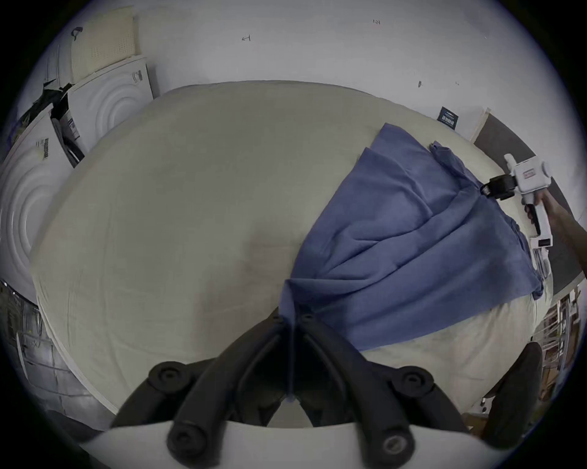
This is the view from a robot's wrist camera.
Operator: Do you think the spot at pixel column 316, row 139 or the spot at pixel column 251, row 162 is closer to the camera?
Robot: The spot at pixel column 251, row 162
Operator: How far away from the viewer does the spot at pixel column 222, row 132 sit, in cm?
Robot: Approximately 24.9 cm
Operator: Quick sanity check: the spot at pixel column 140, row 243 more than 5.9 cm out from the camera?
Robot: Yes
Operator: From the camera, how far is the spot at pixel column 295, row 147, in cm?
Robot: Approximately 22.9 cm
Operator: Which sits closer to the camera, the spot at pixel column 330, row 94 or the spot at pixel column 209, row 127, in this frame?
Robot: The spot at pixel column 209, row 127
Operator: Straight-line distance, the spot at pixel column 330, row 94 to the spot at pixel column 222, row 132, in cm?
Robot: Approximately 47.9 cm
